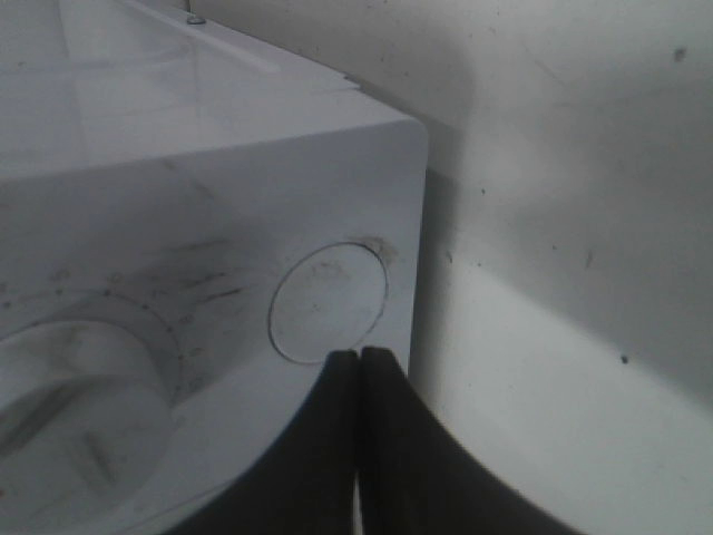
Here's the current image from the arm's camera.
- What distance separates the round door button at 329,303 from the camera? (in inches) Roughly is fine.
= 6
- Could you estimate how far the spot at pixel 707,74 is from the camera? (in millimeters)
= 100
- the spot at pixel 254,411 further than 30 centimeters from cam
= no
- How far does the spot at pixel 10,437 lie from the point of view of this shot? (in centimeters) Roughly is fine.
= 9
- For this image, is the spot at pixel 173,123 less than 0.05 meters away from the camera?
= no
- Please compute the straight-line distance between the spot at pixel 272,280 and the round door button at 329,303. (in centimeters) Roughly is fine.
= 2
